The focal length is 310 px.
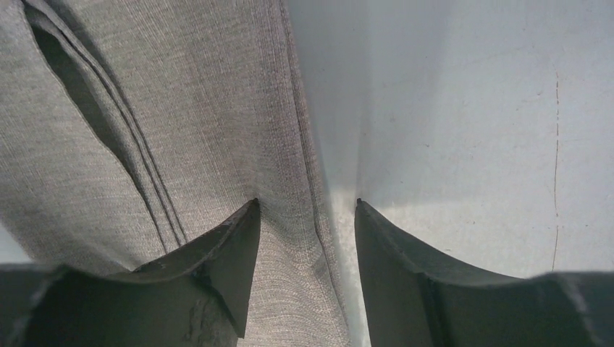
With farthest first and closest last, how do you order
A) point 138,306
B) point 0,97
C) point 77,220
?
point 77,220
point 0,97
point 138,306

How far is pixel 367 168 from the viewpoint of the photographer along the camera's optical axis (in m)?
0.144

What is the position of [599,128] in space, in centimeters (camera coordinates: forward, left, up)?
(12.9, -12.1, 1.9)

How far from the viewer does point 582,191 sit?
14.0 centimetres

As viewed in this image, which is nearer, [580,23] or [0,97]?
[580,23]

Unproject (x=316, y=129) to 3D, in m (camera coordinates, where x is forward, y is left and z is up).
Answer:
(0.138, -0.003, 0.020)

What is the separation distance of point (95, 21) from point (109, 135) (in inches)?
1.89

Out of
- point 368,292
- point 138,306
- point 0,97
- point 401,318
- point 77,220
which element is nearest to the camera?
point 138,306

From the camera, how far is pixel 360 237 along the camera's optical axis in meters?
0.128

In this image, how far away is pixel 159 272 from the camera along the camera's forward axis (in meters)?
0.070

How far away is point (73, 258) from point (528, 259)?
0.240 m

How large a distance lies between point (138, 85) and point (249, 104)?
51 millimetres

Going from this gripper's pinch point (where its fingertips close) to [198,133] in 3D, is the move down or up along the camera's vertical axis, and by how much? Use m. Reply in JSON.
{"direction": "up", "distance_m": 0.035}

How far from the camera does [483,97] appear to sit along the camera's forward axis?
128mm

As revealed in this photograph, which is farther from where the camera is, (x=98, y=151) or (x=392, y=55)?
(x=98, y=151)

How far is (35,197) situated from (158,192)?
62 mm

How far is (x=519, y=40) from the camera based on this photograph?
119 mm

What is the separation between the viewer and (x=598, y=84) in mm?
123

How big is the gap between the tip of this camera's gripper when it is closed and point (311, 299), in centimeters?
5.3

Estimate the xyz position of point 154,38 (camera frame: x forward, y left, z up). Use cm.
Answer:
(12.8, 6.4, 5.6)

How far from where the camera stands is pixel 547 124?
130mm

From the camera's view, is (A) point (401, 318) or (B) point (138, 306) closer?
(B) point (138, 306)

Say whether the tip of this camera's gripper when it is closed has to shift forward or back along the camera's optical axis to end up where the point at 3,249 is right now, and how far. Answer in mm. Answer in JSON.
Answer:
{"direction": "forward", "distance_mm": 30}

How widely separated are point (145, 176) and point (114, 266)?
2.35 inches

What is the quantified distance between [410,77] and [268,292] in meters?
0.129

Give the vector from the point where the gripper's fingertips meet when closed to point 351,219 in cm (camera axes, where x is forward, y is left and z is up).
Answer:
(0.5, -2.2, -0.6)

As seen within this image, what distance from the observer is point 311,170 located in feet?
0.467
